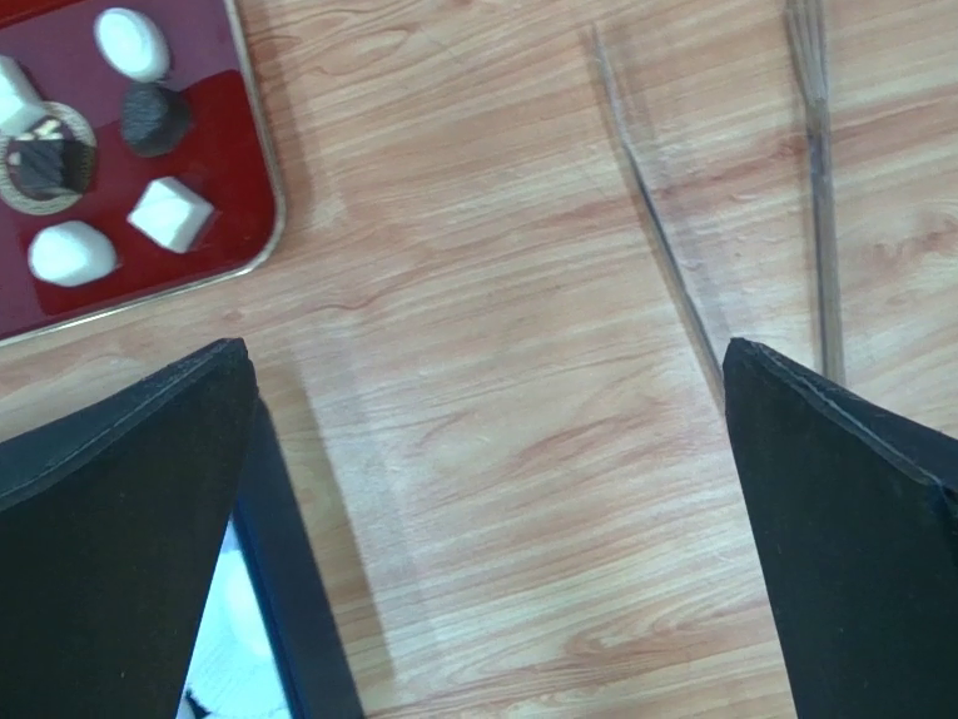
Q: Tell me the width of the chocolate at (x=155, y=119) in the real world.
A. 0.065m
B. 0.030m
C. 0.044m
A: B
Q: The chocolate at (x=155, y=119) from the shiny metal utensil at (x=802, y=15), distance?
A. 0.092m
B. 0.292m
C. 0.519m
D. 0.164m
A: B
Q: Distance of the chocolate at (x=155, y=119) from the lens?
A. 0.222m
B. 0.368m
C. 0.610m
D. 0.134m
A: B
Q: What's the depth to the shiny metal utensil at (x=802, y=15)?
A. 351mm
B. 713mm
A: A
